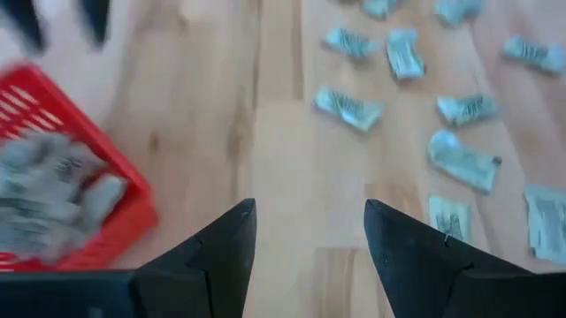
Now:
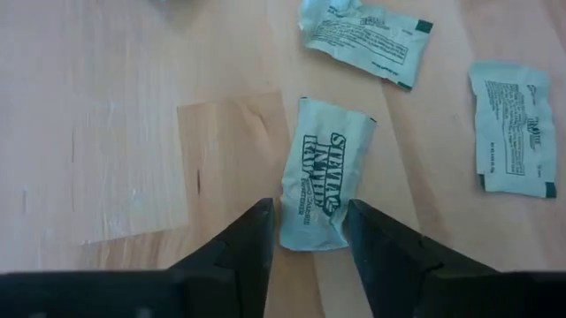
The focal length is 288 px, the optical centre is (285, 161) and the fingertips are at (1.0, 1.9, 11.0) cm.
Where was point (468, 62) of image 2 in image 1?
[523, 186]
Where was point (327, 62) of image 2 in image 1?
[443, 173]
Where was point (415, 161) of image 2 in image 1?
[493, 235]
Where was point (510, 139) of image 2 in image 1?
[550, 231]
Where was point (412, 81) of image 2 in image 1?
[490, 191]
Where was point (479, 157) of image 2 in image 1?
[532, 238]
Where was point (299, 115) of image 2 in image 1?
[429, 203]
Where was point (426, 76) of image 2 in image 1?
[498, 189]
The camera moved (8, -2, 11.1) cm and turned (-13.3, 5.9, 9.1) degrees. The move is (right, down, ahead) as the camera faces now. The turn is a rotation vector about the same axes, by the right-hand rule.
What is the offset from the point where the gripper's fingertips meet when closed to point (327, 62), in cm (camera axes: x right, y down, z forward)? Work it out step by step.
Match in image 1: (443, 173)
Lens distortion: small
With the camera's turn undone = (443, 173) rotated by (13.3, -5.9, -9.1) degrees = (405, 84)
Disparity in x = 405 - 327 = 78 px
Pixels from centre = 405 - 285 = 120 px
Depth = (focal length * move right - pixels from centre * move ahead) / disparity = (288 * 8 - 120 * 11.1) / 78 = (2304 - 1332) / 78 = 972 / 78 = 12.5 cm
Right of the camera = (x - centre x) * depth / focal length = (327 - 285) * 12.5 / 288 = 1.8 cm
Down from the camera = (y - centre y) * depth / focal length = (62 - 161) * 12.5 / 288 = -4.3 cm
From the fingertips = (right, down, depth) - fingertips = (1.8, -4.3, 12.5) - (1.0, 1.9, 11.0) = (0.8, -6.2, 1.5) cm
Between the fingers? no
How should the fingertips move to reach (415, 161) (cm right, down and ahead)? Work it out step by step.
Match in image 1: (493, 235)
Lens distortion: small, but the point shifts too little to triangulate reliably
Estimated depth: about 11.6 cm
Right of the camera = (x - centre x) * depth / focal length = (415 - 285) * 11.6 / 288 = 5.2 cm
Down from the camera = (y - centre y) * depth / focal length = (161 - 161) * 11.6 / 288 = 0.0 cm
From the fingertips = (right, down, depth) - fingertips = (5.2, 0.0, 11.6) - (1.0, 1.9, 11.0) = (4.2, -1.9, 0.6) cm
Between the fingers? maybe
